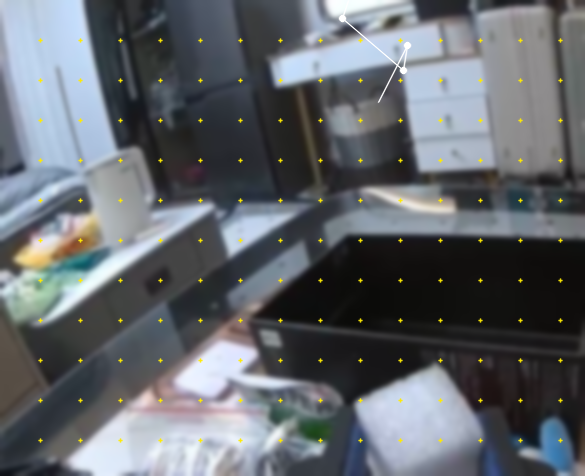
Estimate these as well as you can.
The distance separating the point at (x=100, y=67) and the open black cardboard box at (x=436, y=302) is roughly 321 cm.
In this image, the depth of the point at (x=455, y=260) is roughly 30 cm.
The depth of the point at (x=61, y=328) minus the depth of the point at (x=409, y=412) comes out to 79 cm.
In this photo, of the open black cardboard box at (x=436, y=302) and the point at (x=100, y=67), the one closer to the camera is the open black cardboard box at (x=436, y=302).
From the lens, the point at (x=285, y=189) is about 251 cm away.
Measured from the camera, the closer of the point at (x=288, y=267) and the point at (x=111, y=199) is the point at (x=288, y=267).
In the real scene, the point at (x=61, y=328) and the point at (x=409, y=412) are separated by 94 cm, point to point.
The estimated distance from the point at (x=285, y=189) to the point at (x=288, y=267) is 196 cm.
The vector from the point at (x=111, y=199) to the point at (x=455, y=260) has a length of 106 cm.
